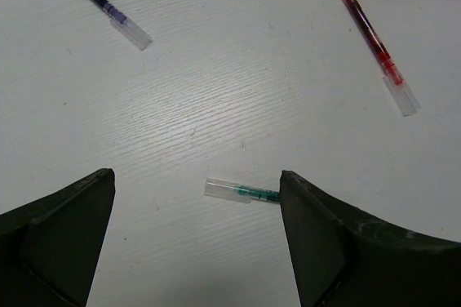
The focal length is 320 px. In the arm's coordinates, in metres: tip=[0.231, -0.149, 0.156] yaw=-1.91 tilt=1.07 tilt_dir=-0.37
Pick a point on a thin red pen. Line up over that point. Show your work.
Thin red pen: at (396, 85)
Going straight down, the gripper lands at: (191, 188)
Gap right in the picture ≈ 0.201 m
Gap up in the picture ≈ 0.102 m
Picture right, in the arm's axes = (cos(yaw), sin(yaw)) = (cos(-1.91), sin(-1.91)) = (-0.333, -0.943)
Picture up, in the arm's axes = (-sin(yaw), cos(yaw)) = (0.943, -0.333)
Move = gap right × picture right + gap up × picture up = 0.201 × (-0.333, -0.943) + 0.102 × (0.943, -0.333) = (0.029, -0.224) m
Goal = tip + move = (0.231, -0.149) + (0.029, -0.224) = (0.260, -0.373) m
Distance to move = √(0.029² + (-0.224)²) = 0.226 m
Lined up before moving (within 0.02 m)? 0.226 ≥ 0.02, so no
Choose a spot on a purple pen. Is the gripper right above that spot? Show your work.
Purple pen: at (126, 27)
Going straight down, the gripper lands at: (191, 188)
Gap right in the picture ≈ -0.067 m
Gap up in the picture ≈ 0.156 m
Picture right, in the arm's axes = (cos(yaw), sin(yaw)) = (cos(-1.91), sin(-1.91)) = (-0.333, -0.943)
Picture up, in the arm's axes = (-sin(yaw), cos(yaw)) = (0.943, -0.333)
Move = gap right × picture right + gap up × picture up = -0.067 × (-0.333, -0.943) + 0.156 × (0.943, -0.333) = (0.169, 0.011) m
Goal = tip + move = (0.231, -0.149) + (0.169, 0.011) = (0.400, -0.138) m
Distance to move = √(0.169² + 0.011²) = 0.169 m
Lined up (within 0.02 m)? 0.169 ≥ 0.02, so no
